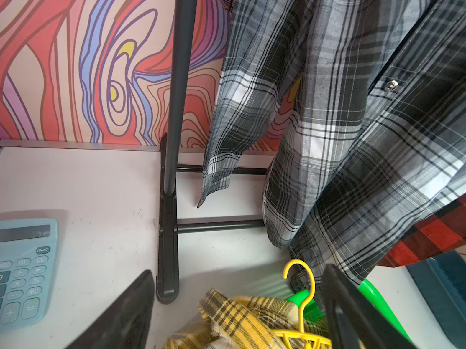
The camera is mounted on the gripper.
Give the horizontal offset in the image from the fingertips to the calculator at pixel 0,277.
A. left 0.341 m B. right 0.341 m
A.
The calculator at pixel 0,277 is how far from the camera?
A. 0.801 m B. 0.293 m C. 1.326 m D. 0.484 m
B.
